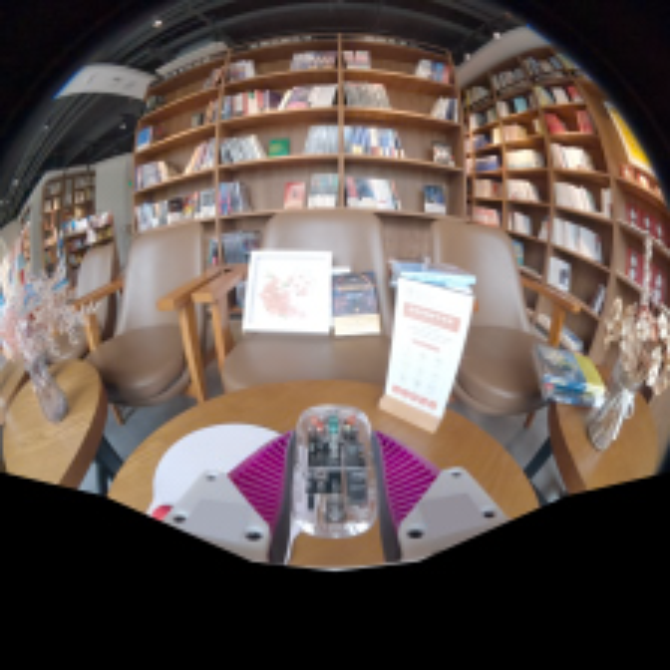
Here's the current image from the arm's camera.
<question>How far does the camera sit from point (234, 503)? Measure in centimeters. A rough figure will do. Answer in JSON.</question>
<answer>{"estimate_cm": 8}</answer>
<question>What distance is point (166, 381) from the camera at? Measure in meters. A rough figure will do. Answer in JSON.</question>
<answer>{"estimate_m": 0.67}</answer>
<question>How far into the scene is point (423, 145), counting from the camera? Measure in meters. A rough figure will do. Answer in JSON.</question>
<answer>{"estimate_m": 1.59}</answer>
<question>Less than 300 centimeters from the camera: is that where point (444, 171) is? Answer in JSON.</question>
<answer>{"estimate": true}</answer>
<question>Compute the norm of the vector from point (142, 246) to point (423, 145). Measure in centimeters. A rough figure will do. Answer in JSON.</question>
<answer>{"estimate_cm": 206}</answer>
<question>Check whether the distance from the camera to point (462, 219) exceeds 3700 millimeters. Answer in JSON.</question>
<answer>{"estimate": false}</answer>
